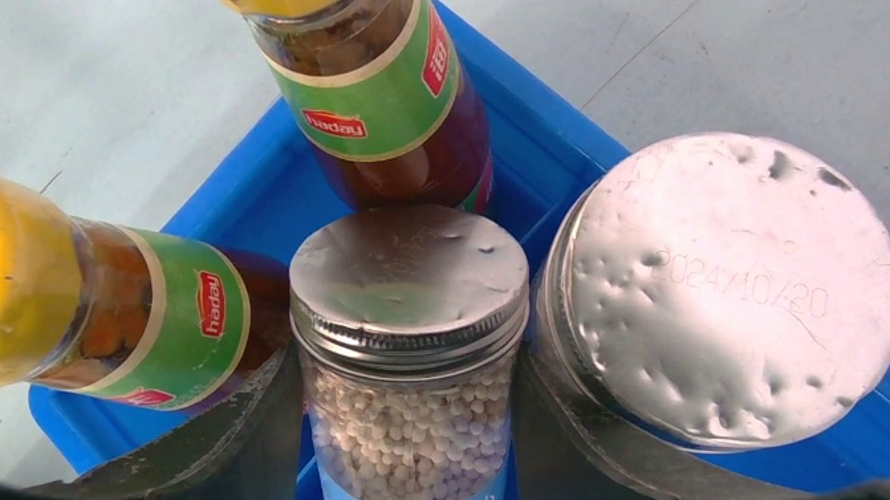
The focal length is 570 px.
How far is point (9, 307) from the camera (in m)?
0.08
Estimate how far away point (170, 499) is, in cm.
5.9
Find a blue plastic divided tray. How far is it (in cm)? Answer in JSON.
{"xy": [264, 200], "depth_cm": 21.0}
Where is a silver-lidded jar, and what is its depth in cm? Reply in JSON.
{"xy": [718, 313], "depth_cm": 9.8}
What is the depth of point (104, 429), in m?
0.20
